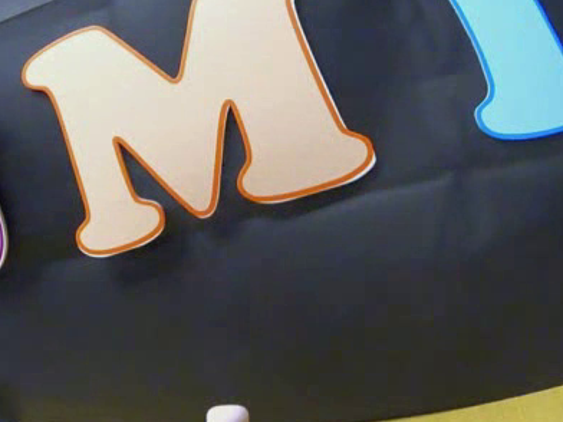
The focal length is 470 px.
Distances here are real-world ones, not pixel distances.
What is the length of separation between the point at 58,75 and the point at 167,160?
0.194m

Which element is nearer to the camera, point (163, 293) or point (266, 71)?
point (266, 71)

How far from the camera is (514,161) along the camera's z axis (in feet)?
1.499

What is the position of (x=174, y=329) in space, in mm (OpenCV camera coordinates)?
(-133, 168, 547)

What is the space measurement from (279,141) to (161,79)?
6.24 inches

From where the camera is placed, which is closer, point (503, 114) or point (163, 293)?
point (503, 114)

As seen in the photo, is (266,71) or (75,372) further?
(75,372)

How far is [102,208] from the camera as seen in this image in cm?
52.8

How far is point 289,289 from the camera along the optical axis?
51.8cm

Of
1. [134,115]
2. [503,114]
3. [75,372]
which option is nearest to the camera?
[503,114]

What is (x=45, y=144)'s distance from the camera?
0.523 m

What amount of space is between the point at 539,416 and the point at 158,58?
0.641m

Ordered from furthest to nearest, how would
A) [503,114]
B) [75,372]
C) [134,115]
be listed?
[75,372]
[134,115]
[503,114]

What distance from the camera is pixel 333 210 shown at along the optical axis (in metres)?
0.498

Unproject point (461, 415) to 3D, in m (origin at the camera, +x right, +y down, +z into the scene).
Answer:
(0.228, 0.272, 0.478)

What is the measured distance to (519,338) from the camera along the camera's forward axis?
48.2cm

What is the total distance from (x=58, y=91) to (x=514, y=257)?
22.95 inches

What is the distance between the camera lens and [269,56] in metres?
0.483

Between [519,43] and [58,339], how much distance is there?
28.71 inches

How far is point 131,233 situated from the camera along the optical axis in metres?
0.530

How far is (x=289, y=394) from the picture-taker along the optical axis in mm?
538

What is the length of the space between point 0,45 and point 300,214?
18.64 inches

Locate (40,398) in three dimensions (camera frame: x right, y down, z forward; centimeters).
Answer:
(-37.3, 32.8, 59.2)
